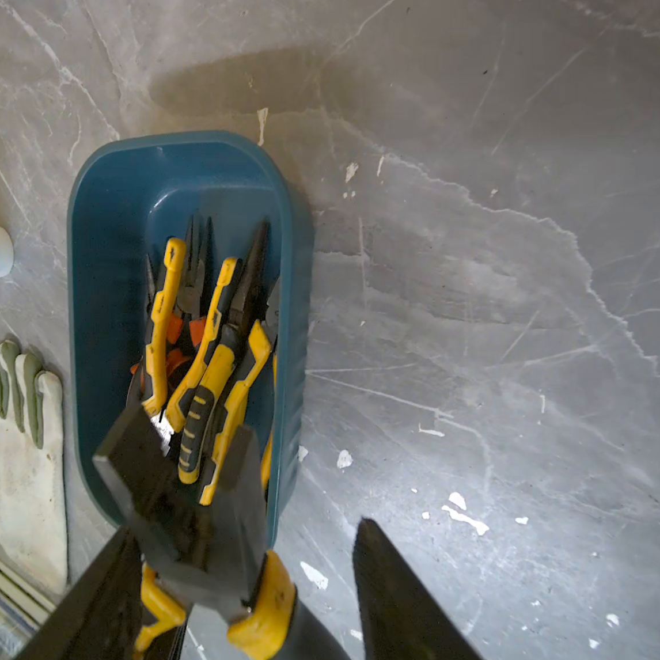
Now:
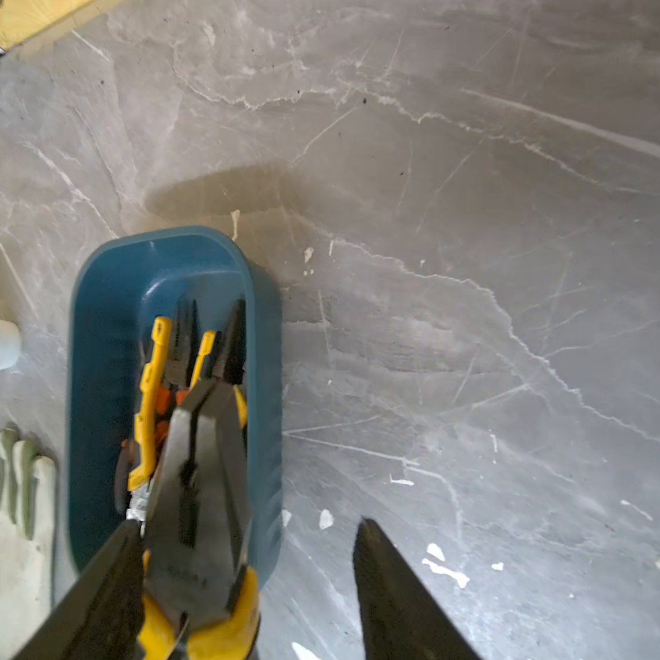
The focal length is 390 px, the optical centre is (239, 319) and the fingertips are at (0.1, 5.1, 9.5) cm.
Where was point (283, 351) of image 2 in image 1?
[312, 285]
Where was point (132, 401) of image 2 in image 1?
[141, 327]
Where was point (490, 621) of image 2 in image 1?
[504, 565]
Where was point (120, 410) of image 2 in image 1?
[127, 334]
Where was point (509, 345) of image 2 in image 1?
[583, 301]
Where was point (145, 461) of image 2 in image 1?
[157, 394]
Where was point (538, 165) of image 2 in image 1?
out of view
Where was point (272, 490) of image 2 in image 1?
[292, 432]
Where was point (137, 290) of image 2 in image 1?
[144, 202]
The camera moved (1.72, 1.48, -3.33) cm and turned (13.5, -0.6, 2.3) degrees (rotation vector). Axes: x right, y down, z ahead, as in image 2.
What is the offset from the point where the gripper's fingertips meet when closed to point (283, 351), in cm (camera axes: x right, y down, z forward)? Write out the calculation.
Match in image 1: (312, 285)
Lens distortion: small
Without the rotation = (312, 285) rotated by (-13.5, 0.6, -2.3) degrees = (317, 374)
Disparity in x = 317 - 283 = 34 px
Pixels from centre = 317 - 239 = 78 px
Depth = (focal length * move right - pixels from centre * move ahead) / disparity = (390 * 1.72 - 78 * (-3.33)) / 34 = (670.8 - (-259.74)) / 34 = 930.54 / 34 = 27.4 cm
Right of the camera = (x - centre x) * depth / focal length = (283 - 239) * 27.4 / 390 = 3.1 cm
Down from the camera = (y - centre y) * depth / focal length = (351 - 319) * 27.4 / 390 = 2.2 cm
Offset = (right, down, depth) - fingertips = (3.1, 2.2, 27.4) - (0.1, 5.1, 9.5) = (3.0, -2.9, 17.9) cm
Would closing now pinch that exact spot? no
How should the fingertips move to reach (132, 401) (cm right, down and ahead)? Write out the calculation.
Match in image 1: (141, 327)
Lens distortion: small, but non-square pixels can throw off triangulation
Estimated depth ~ 33.9 cm
Right of the camera ~ -9.3 cm
Down from the camera ~ 6.6 cm
Offset = (right, down, depth) - fingertips = (-9.3, 6.6, 33.9) - (0.1, 5.1, 9.5) = (-9.4, 1.5, 24.4) cm
Would closing now pinch that exact spot? no
